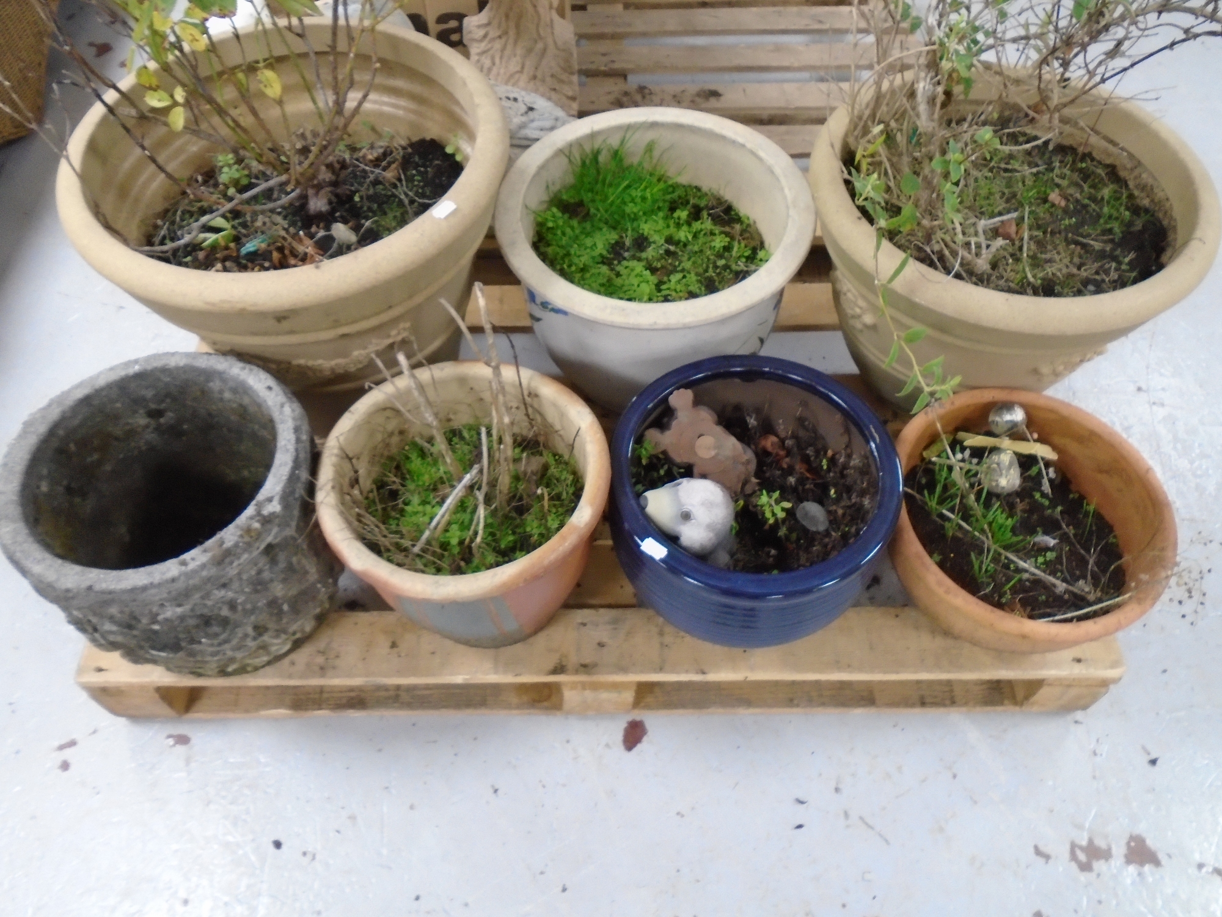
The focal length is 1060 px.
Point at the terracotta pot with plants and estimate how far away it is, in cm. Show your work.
Pixel: (287, 183)
Endpoints: (71, 143), (489, 220)
Apparent size = √((489 − 71)² + (220 − 143)²) = 425 px
True size ≈ 50.7 cm
Distance from the camera = focal length × true size / apparent size = 1060 × 50.7 / 425 = 126.5 cm
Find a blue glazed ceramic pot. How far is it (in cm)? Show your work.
Pixel: (728, 588)
Endpoints: (716, 642), (789, 360)
Apparent size = √((789 − 716)² + (642 − 360)²) = 291 px
True size ≈ 31.0 cm
Distance from the camera = focal length × true size / apparent size = 1060 × 31.0 / 291 = 112.9 cm
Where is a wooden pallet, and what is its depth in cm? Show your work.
Pixel: (619, 662)
Endpoints: (77, 677), (1118, 655)
Apparent size = √((1118 − 77)² + (677 − 655)²) = 1041 px
True size ≈ 121.3 cm
Distance from the camera = focal length × true size / apparent size = 1060 × 121.3 / 1041 = 123.5 cm
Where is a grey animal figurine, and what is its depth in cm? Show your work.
Pixel: (694, 517)
Endpoints: (657, 488), (733, 548)
Apparent size = √((733 − 657)² + (548 − 488)²) = 97 px
True size ≈ 10.3 cm
Distance from the camera = focal length × true size / apparent size = 1060 × 10.3 / 97 = 112.6 cm
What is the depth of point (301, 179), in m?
1.28
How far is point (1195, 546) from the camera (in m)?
1.45
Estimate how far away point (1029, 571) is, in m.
1.20
